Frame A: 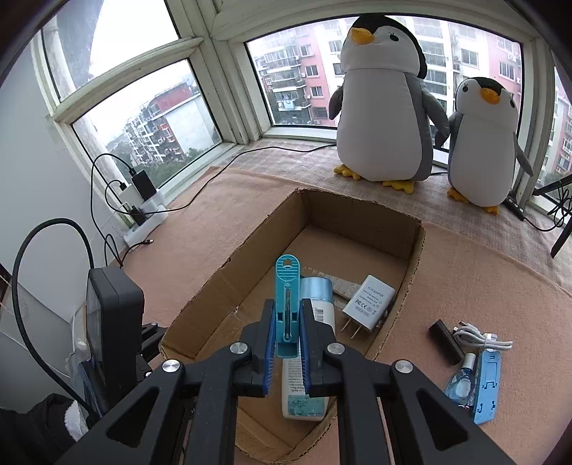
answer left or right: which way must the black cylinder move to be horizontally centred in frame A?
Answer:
left
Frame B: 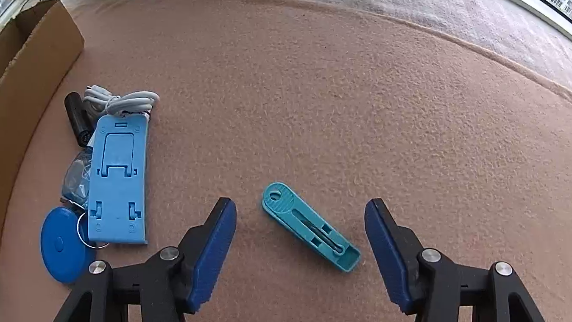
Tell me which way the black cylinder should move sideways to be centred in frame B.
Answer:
right
